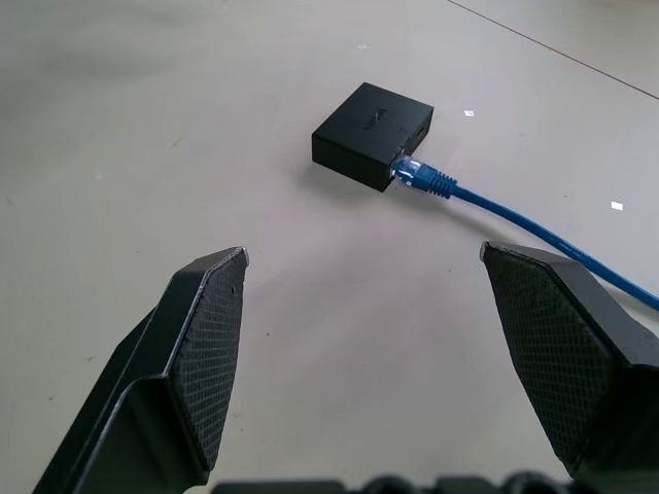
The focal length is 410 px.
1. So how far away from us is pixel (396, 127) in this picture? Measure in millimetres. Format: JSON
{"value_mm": 202}
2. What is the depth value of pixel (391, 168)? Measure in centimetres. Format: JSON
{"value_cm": 19.4}
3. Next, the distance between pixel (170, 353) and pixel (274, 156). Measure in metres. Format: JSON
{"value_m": 0.166}
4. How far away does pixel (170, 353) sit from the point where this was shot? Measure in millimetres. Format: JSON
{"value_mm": 61}
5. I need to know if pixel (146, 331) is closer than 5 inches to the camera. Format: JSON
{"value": true}
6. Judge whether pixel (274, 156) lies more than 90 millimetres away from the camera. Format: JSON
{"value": true}
